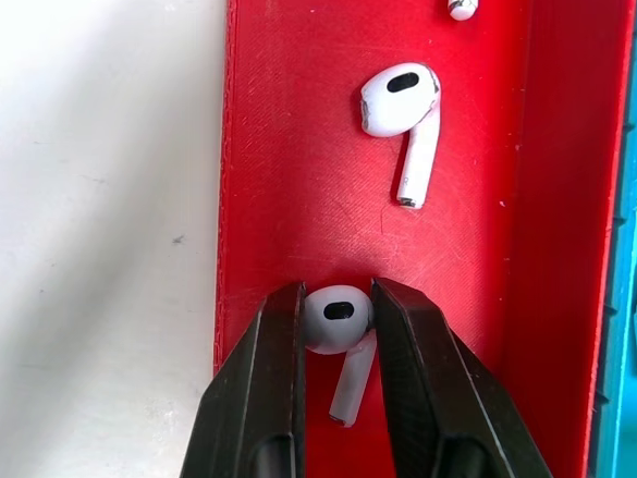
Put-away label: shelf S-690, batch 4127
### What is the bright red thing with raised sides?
A tray or shallow box

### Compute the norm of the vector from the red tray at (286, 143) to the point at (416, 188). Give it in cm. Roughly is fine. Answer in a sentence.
The vector from the red tray at (286, 143) to the point at (416, 188) has a length of 3 centimeters.

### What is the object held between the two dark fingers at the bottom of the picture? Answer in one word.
Earbud

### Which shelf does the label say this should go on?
Shelf S-690

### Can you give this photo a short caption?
Robot gripper picking up a white earbud

